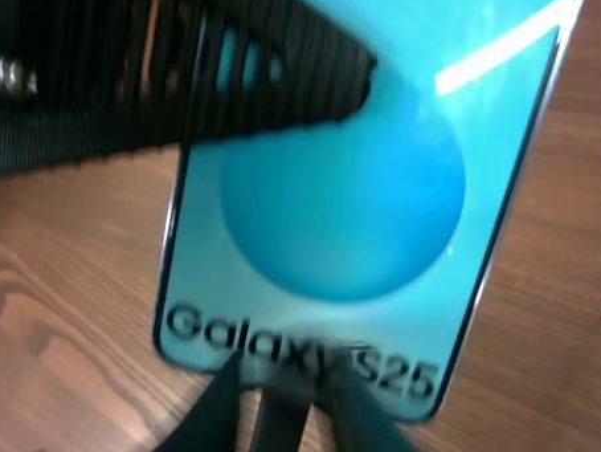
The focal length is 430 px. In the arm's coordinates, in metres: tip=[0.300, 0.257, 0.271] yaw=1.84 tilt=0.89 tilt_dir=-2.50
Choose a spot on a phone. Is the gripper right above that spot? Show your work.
Phone: pixel (338, 218)
Going straight down, the gripper lands at: (293, 370)
Offset right in the image ≈ 0.016 m
Offset up in the image ≈ 0.031 m
Image right, in the arm's axes = (cos(yaw), sin(yaw)) = (cos(1.84), sin(1.84)) = (-0.266, 0.964)
Image up, in the arm's axes = (-sin(yaw), cos(yaw)) = (-0.964, -0.266)
Move = offset right · image right + offset up · image up = 0.016 · (-0.266, 0.964) + 0.031 · (-0.964, -0.266) = (-0.034, 0.007) m
New position = tip + move = (0.300, 0.257) + (-0.034, 0.007) = (0.266, 0.264) m
Distance to move = √((-0.034)² + 0.007²) = 0.035 m
Lined up (within 0.02 m)? 0.035 ≥ 0.02, so no
